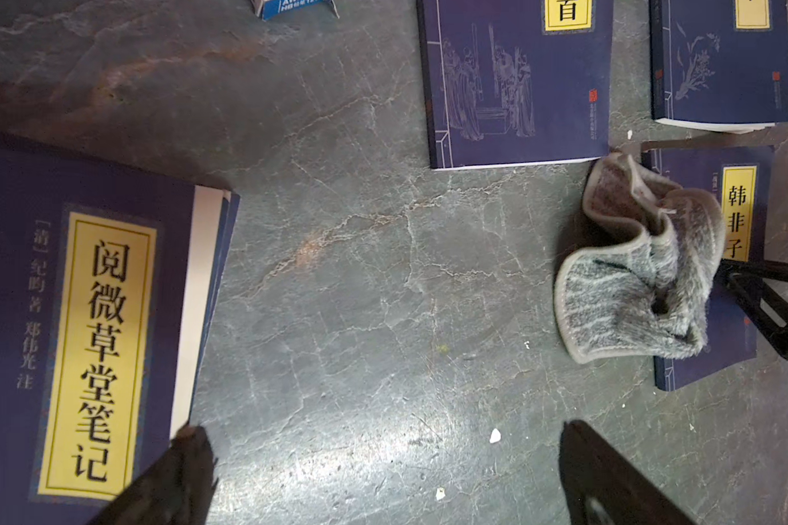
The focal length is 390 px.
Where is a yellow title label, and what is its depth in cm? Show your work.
Pixel: (87, 466)
Endpoints: (83, 497), (115, 220)
Size in the image = √((115 - 83)² + (497 - 220)²) = 279 px
Real size ≈ 9.4 cm
Depth = focal length × real size / size in the image = 390 × 9.4 / 279 = 13.1 cm
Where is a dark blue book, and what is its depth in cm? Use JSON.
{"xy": [732, 173], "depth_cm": 34.7}
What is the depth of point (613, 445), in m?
0.30
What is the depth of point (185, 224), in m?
0.13
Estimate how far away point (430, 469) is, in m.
0.23
